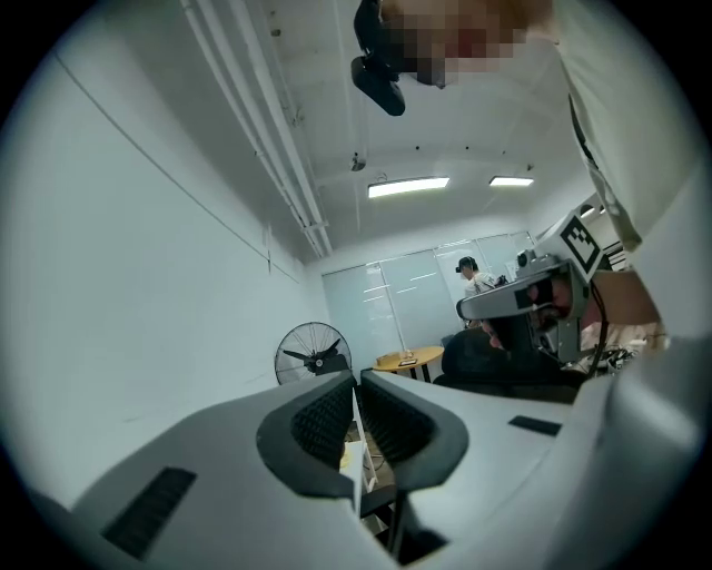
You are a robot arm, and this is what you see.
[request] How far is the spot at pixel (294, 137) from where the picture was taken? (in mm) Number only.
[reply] 1427
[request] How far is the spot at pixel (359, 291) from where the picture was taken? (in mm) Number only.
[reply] 3088
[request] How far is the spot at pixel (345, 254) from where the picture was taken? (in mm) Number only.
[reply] 3255
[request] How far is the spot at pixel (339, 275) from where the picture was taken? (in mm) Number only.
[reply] 3177
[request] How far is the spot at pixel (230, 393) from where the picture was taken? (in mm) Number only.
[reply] 738
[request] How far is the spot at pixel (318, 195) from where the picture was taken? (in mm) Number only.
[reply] 2442
